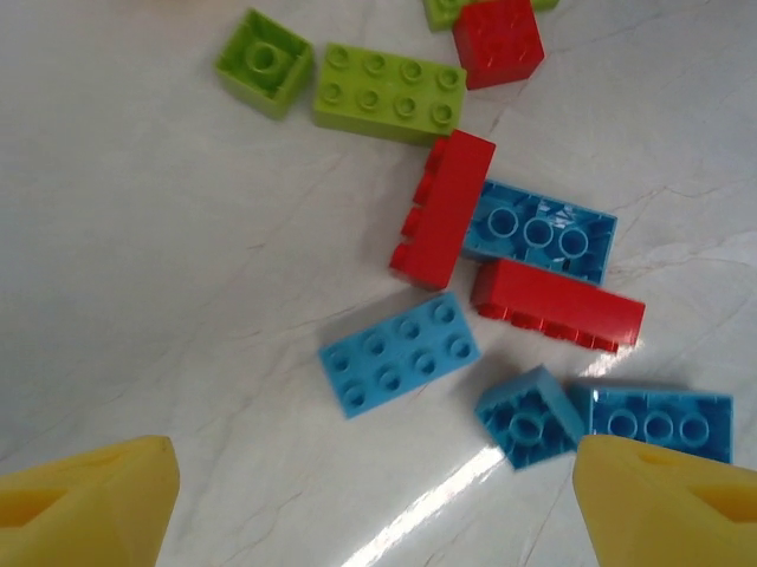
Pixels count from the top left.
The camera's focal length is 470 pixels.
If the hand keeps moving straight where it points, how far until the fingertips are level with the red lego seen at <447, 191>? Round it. 0.12 metres or so.
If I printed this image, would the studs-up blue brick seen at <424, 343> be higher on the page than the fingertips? Yes.
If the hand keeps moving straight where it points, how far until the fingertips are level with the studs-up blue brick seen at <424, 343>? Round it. 0.10 metres or so.
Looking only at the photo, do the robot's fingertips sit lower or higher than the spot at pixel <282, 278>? In the photo, the robot's fingertips appear lower than the spot at pixel <282, 278>.
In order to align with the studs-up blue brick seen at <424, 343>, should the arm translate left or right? That's right.
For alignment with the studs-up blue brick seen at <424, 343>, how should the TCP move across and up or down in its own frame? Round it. Move 0.02 metres right and 0.04 metres down.
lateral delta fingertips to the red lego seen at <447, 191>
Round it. Should be 0.03 metres right.
